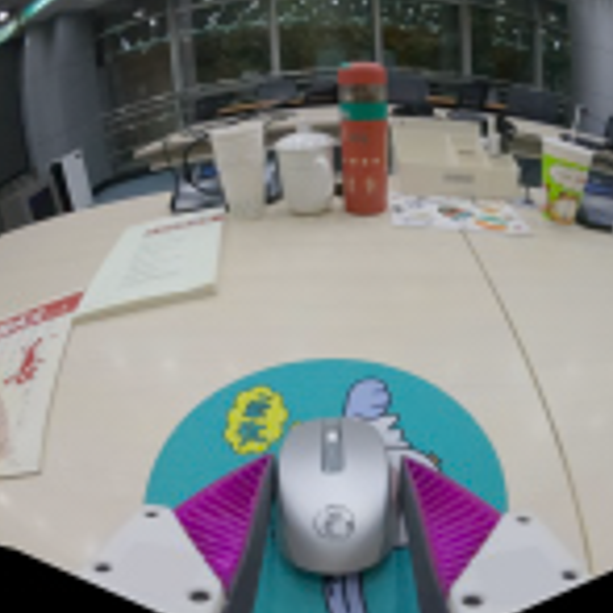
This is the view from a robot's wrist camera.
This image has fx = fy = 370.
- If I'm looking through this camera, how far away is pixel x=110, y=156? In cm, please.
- The camera sees pixel x=110, y=156 at a depth of 438.7 centimetres.
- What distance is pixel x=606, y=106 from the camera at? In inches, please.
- Along the camera's viewing axis, pixel x=606, y=106 is 88.7 inches out.
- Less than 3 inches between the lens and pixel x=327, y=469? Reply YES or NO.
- NO
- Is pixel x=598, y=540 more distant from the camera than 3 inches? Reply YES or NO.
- YES
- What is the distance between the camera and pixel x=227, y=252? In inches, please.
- Relative to the camera, pixel x=227, y=252 sits at a depth of 18.2 inches.
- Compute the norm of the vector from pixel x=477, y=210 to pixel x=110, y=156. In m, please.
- The Euclidean distance from pixel x=477, y=210 to pixel x=110, y=156 measures 5.381 metres.
